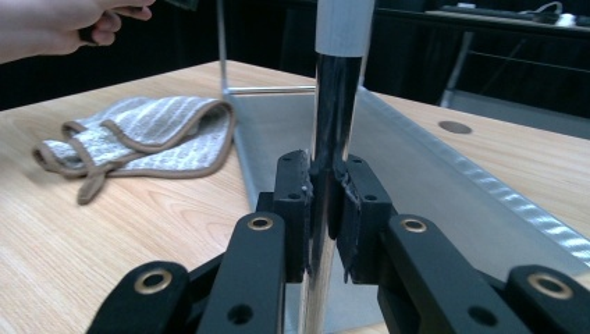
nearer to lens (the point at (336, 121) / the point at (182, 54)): the point at (336, 121)
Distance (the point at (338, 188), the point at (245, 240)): 36 millimeters
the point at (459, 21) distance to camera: 1072 millimeters
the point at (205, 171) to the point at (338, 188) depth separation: 228 millimeters
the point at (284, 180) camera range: 87 millimeters
